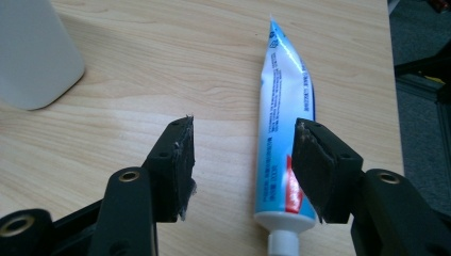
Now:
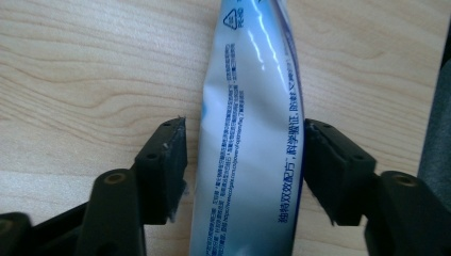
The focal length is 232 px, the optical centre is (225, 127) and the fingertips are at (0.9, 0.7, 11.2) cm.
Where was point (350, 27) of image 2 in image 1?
[334, 64]
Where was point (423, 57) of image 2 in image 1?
[383, 77]
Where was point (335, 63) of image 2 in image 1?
[328, 78]
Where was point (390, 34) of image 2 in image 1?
[358, 67]
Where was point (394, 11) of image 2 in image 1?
[357, 58]
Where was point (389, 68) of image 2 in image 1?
[363, 81]
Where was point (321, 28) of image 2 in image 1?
[318, 64]
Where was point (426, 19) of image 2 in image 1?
[377, 61]
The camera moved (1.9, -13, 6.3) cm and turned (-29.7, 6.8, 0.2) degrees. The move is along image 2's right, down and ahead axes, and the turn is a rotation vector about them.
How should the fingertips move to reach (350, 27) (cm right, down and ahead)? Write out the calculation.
Match in image 1: (334, 64)
Lens distortion: small
With the camera's turn undone = (334, 64) rotated by (29.7, -6.8, -0.2) degrees = (332, -95)
Disparity in y = -95 - 27 = -122 px
Pixels from centre = -95 - 127 = -222 px
Depth = (focal length × move down - pixels from centre × move ahead) / disparity = (232 × (-13) - (-222) × 6.3) / (-122) = (-3016 - (-1398.6)) / (-122) = -1617.4 / (-122) = 13.3 cm
Right of the camera = (x - centre x) × depth / focal length = (350 - 225) × 13.3 / 232 = 7.2 cm
Down from the camera = (y - centre y) × depth / focal length = (27 - 127) × 13.3 / 232 = -5.7 cm
Offset = (right, down, depth) - fingertips = (7.2, -5.7, 13.3) - (0.9, 0.7, 11.2) = (6.3, -6.4, 2.1) cm
Between the fingers? no
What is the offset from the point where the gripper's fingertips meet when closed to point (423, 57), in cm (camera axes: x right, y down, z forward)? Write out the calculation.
Match in image 1: (383, 77)
Lens distortion: small
With the camera's turn undone = (383, 77) rotated by (29.7, -6.8, -0.2) degrees = (383, -69)
Disparity in y = -69 - 57 = -126 px
Pixels from centre = -69 - 127 = -196 px
Depth = (focal length × move down - pixels from centre × move ahead) / disparity = (232 × (-13) - (-196) × 6.3) / (-126) = (-3016 - (-1234.8)) / (-126) = -1781.2 / (-126) = 14.1 cm
Right of the camera ≈ 12.2 cm
Down from the camera ≈ -4.4 cm
Offset = (right, down, depth) - fingertips = (12.2, -4.4, 14.1) - (0.9, 0.7, 11.2) = (11.3, -5.1, 2.9) cm
Between the fingers? no
